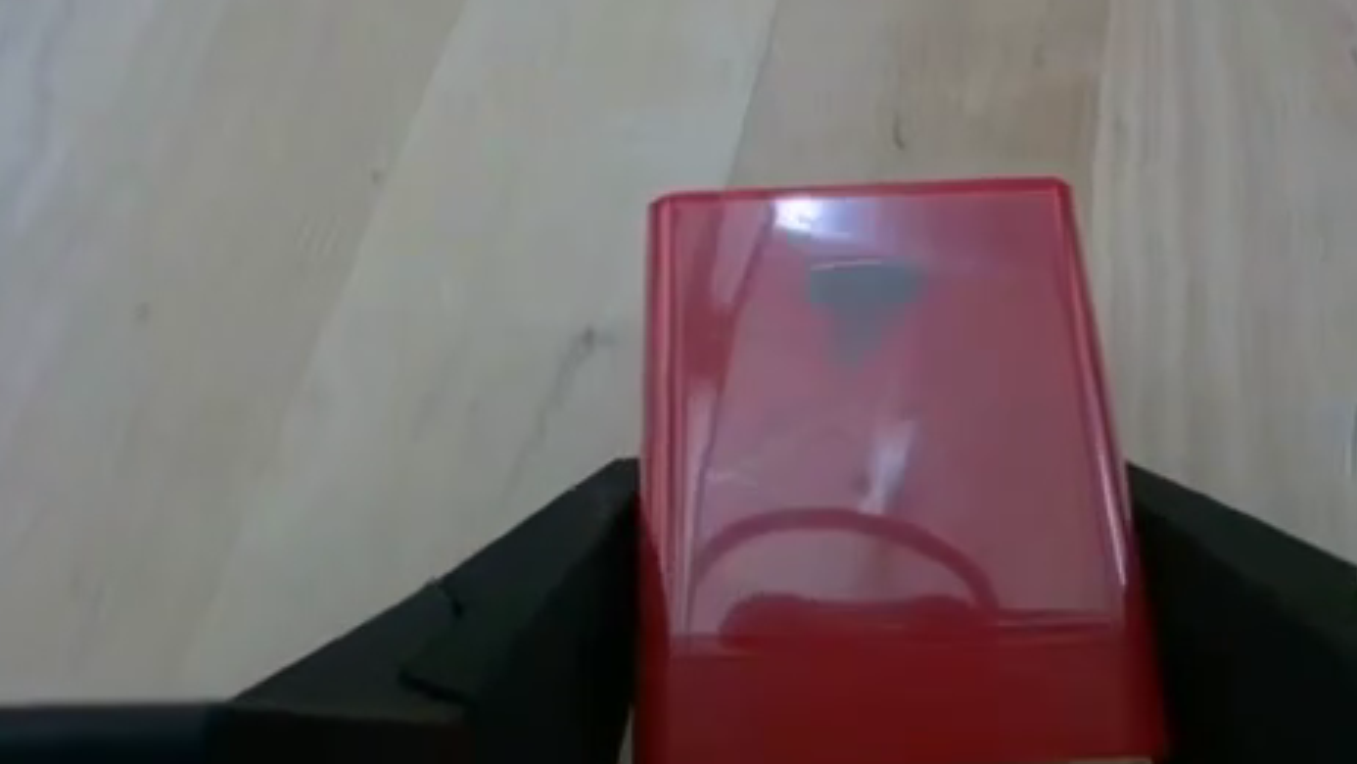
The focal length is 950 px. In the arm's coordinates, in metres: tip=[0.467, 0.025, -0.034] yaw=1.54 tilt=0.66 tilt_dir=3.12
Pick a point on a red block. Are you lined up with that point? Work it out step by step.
Red block: pixel (885, 462)
Where the gripper would land, going straight down: (859, 491)
Offset right in the picture ≈ 0.001 m
Offset up in the picture ≈ 0.000 m
Picture right, in the arm's axes = (cos(yaw), sin(yaw)) = (cos(1.54), sin(1.54)) = (0.031, 1.000)
Picture up, in the arm's axes = (-sin(yaw), cos(yaw)) = (-1.000, 0.031)
Move = offset right × picture right + offset up × picture up = 0.001 × (0.031, 1.000) + 0.000 × (-1.000, 0.031) = (0.000, 0.001) m
Target = tip + move = (0.467, 0.025) + (0.000, 0.001) = (0.467, 0.026) m
Length of the move = √(0.000² + 0.001²) = 0.001 m
Lined up (within 0.02 m)? 0.001 < 0.02, so yes
